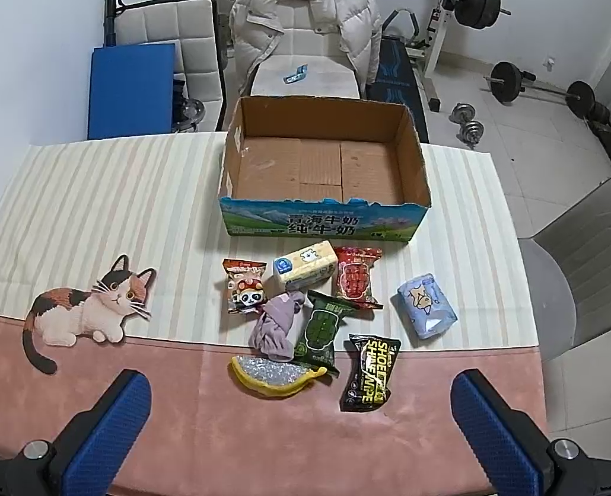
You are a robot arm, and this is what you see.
| sensor-to-spot at 433,228 distance | 66.0 cm. |
| depth order the spot at 305,405 vs the spot at 416,18 - farther | The spot at 416,18. |
| camera depth of the spot at 183,250 | 61.4 cm. |
| lens-to-spot at 117,159 distance | 71.7 cm. |
